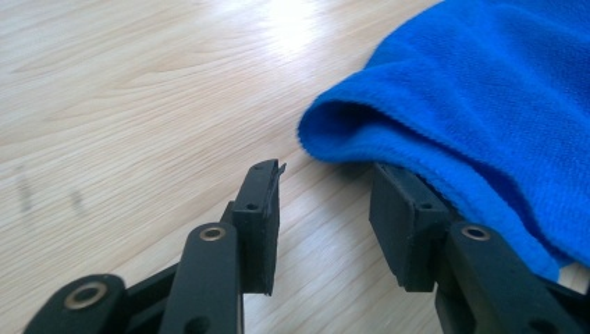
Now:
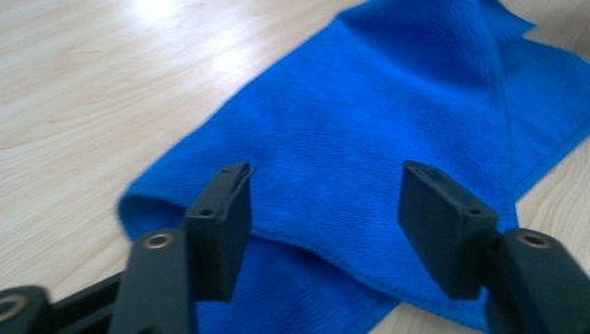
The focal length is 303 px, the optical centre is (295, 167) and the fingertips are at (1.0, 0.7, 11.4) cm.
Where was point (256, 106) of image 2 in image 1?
[417, 47]
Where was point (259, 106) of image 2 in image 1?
[420, 47]
